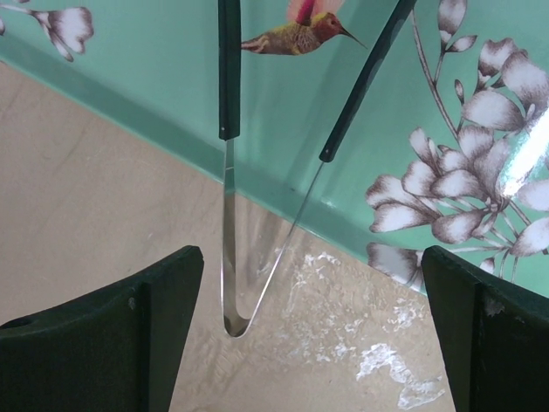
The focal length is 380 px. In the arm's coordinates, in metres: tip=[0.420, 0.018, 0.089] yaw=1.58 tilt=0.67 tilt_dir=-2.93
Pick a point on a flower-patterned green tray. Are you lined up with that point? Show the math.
Flower-patterned green tray: at (505, 161)
Going straight down, the gripper lands at: (332, 215)
Offset right in the picture ≈ 0.090 m
Offset up in the picture ≈ 0.030 m
Picture right, in the arm's axes = (cos(yaw), sin(yaw)) = (cos(1.58), sin(1.58)) = (-0.009, 1.000)
Picture up, in the arm's axes = (-sin(yaw), cos(yaw)) = (-1.000, -0.009)
Move = offset right * picture right + offset up * picture up = 0.090 * (-0.009, 1.000) + 0.030 * (-1.000, -0.009) = (-0.031, 0.090) m
Goal = tip + move = (0.420, 0.018) + (-0.031, 0.090) = (0.389, 0.108) m
Distance to move = sqrt((-0.031)^2 + 0.090^2) = 0.095 m
Lined up (within 0.02 m)? 0.095 >= 0.02, so no
